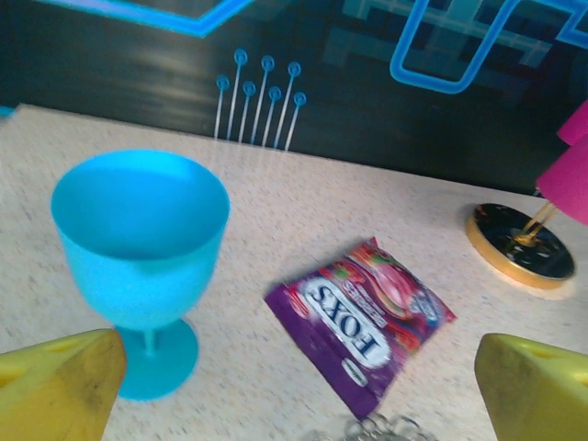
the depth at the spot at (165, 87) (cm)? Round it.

Roughly 49 centimeters

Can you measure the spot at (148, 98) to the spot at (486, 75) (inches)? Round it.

Roughly 19 inches

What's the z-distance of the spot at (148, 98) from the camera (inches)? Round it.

Roughly 20 inches

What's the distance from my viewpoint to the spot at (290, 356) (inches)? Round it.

Roughly 12 inches

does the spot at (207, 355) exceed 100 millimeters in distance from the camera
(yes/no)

Yes

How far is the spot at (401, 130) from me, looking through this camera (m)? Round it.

Roughly 0.57 meters

